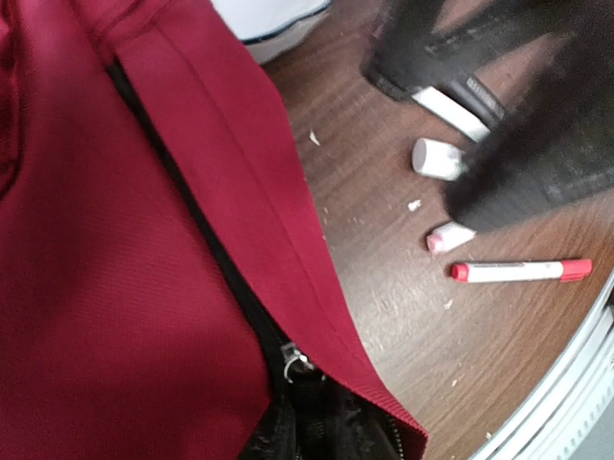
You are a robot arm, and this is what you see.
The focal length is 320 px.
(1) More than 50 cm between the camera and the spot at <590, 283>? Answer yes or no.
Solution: No
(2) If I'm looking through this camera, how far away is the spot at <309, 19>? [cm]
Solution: The spot at <309, 19> has a depth from the camera of 13.2 cm.
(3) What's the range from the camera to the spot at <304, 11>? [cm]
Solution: The distance from the camera to the spot at <304, 11> is 12.9 cm.
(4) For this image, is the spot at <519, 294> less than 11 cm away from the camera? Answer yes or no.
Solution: No
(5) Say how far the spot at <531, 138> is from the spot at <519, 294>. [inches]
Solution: The estimated distance from the spot at <519, 294> to the spot at <531, 138> is 8.2 in.
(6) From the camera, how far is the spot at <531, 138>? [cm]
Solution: The distance from the camera to the spot at <531, 138> is 3.0 cm.
